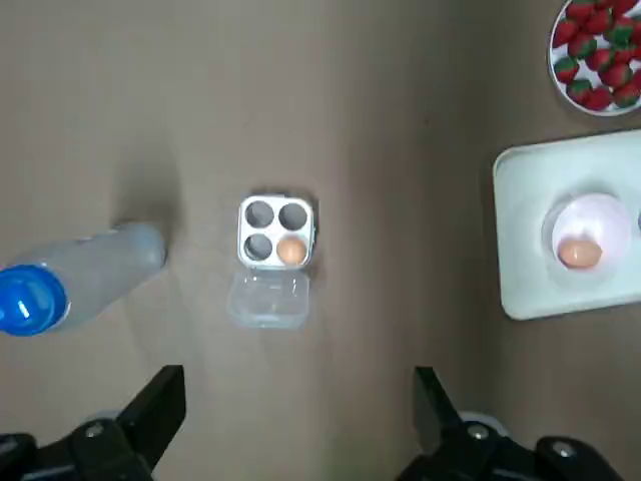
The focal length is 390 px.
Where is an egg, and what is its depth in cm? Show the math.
Pixel: (579, 252)
Opposite edges: (579, 238), (579, 269)
Apparent span = 269 − 238 = 31 px
Physical span ≈ 4.5 cm
Distance from the camera = focal length × physical span ÷ apparent span = 390 × 4.5 ÷ 31 = 56.6 cm
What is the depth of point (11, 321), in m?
0.33
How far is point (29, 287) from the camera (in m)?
0.33
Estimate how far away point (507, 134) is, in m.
0.57
